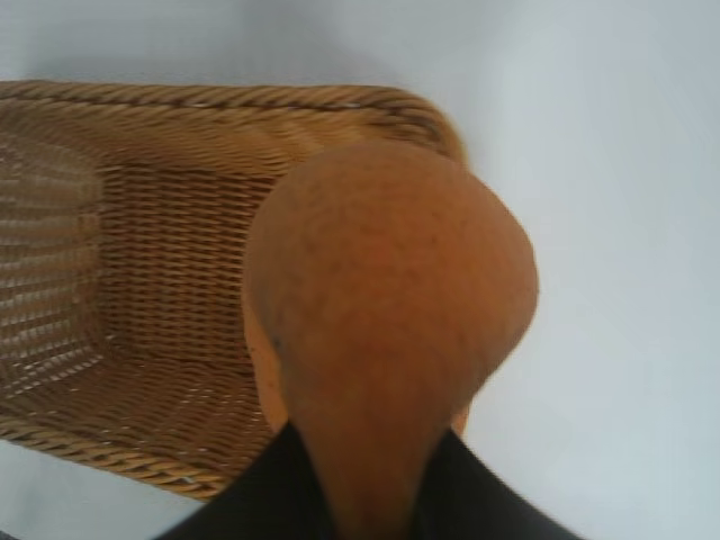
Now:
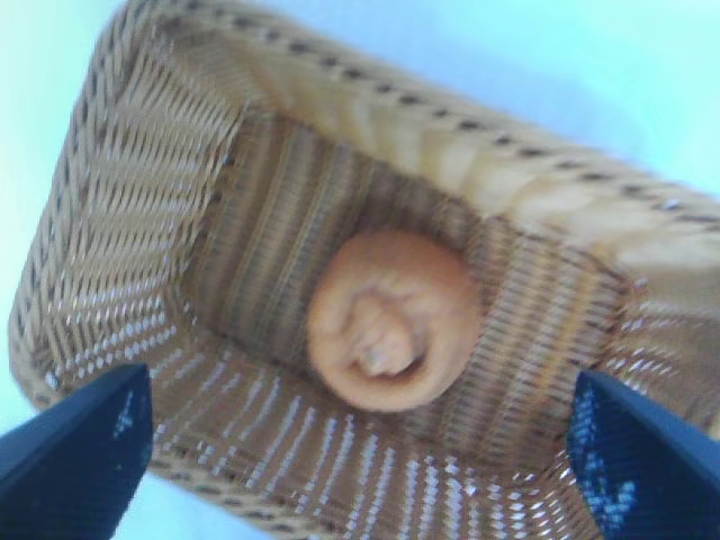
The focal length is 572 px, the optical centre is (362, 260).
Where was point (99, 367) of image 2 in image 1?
[26, 390]
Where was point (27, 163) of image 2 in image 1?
out of view
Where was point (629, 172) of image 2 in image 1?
[285, 93]
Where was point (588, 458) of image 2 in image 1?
on the gripper
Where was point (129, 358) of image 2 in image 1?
[56, 382]
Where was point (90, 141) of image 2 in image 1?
out of view
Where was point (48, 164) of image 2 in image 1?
out of view
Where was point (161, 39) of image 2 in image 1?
out of view
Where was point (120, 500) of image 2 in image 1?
on the gripper
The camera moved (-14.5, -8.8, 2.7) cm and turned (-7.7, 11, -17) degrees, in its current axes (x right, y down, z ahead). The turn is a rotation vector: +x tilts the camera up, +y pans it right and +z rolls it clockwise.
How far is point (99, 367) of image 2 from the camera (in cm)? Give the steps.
In image 1: (26, 390)
Lens distortion: small
Without the rotation = (26, 390) rotated by (7.7, -11, 17) degrees = (-153, 190)
Parallax in x = -153 - 99 = -252 px
Pixels from centre = -153 - 362 = -515 px
Depth = (focal length · move right - pixels from centre · move ahead) / parallax = (572 · (-14.5) - (-515) · 2.7) / (-252) = (-8294 - (-1390.5)) / (-252) = -6903.5 / (-252) = 27.4 cm
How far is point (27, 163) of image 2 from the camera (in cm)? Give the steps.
In image 1: out of view, so can't triangulate
Depth by eye ≈ 33.9 cm
